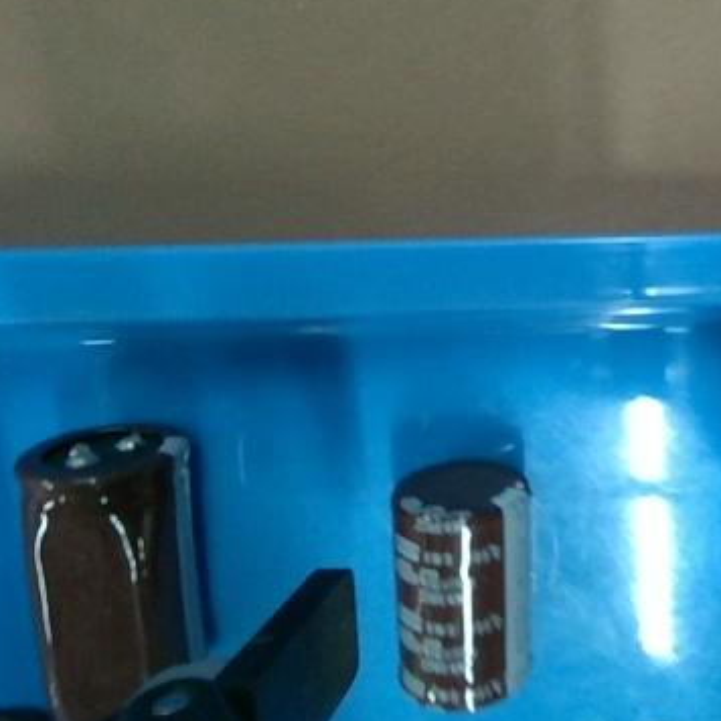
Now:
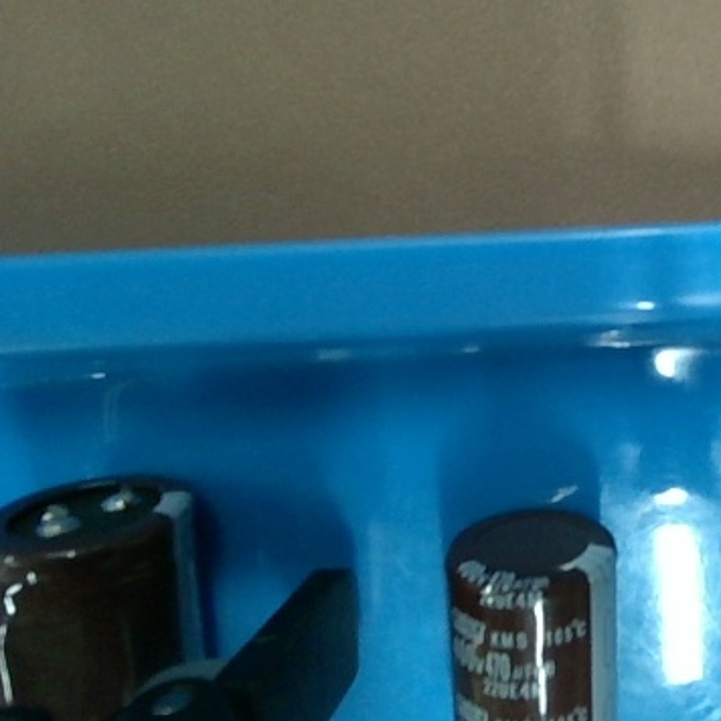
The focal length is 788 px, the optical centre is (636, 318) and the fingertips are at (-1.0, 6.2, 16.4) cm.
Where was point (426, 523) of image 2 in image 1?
[380, 469]
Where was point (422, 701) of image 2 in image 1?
[375, 616]
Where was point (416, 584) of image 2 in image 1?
[371, 518]
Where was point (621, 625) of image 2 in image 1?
[538, 555]
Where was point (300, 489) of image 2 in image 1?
[278, 437]
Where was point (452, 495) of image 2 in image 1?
[401, 445]
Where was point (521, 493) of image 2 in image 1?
[458, 446]
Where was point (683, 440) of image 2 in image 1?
[599, 408]
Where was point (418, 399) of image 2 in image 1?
[378, 368]
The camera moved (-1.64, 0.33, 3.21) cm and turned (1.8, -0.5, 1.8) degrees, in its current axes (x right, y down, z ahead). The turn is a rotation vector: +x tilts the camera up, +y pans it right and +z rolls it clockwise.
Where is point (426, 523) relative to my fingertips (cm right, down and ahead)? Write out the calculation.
Match in image 1: (380, 469)
Lens distortion: small
Corrected for the turn = (380, 469) rotated by (-1.8, 0.5, -1.8) degrees = (391, 502)
Parallax in x = 391 - 426 = -35 px
Pixels from centre = 391 - 636 = -245 px
Depth = (focal length × move right - pixels from centre × move ahead) / parallax = (788 × (-1.64) - (-245) × 3.21) / (-35) = (-1292.32 - (-786.45)) / (-35) = -505.87 / (-35) = 14.5 cm
Right of the camera = (x - centre x) × depth / focal length = (426 - 636) × 14.5 / 788 = -3.9 cm
Down from the camera = (y - centre y) × depth / focal length = (523 - 318) × 14.5 / 788 = 3.8 cm
From the fingertips = (right, down, depth) - fingertips = (-3.9, 3.8, 14.5) - (-1.0, 6.2, 16.4) = (-2.9, -2.4, -1.9) cm
Would closing now pinch that exact spot? no
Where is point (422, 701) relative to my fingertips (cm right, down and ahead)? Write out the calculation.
Match in image 1: (375, 616)
Lens distortion: small
Corrected for the turn = (375, 616) rotated by (-1.8, 0.5, -1.8) degrees = (389, 652)
Parallax in y = 652 - 701 = -49 px
Pixels from centre = 652 - 318 = 334 px
Depth = (focal length × move down - pixels from centre × move ahead) / parallax = (788 × 0.33 - 334 × 3.21) / (-49) = (260.04 - 1072.14) / (-49) = -812.1 / (-49) = 16.6 cm
Right of the camera = (x - centre x) × depth / focal length = (422 - 636) × 16.6 / 788 = -4.5 cm
Down from the camera = (y - centre y) × depth / focal length = (701 - 318) × 16.6 / 788 = 8.1 cm
From the fingertips = (right, down, depth) - fingertips = (-4.5, 8.1, 16.6) - (-1.0, 6.2, 16.4) = (-3.5, 1.9, 0.2) cm
Would closing now pinch that exact spot? no
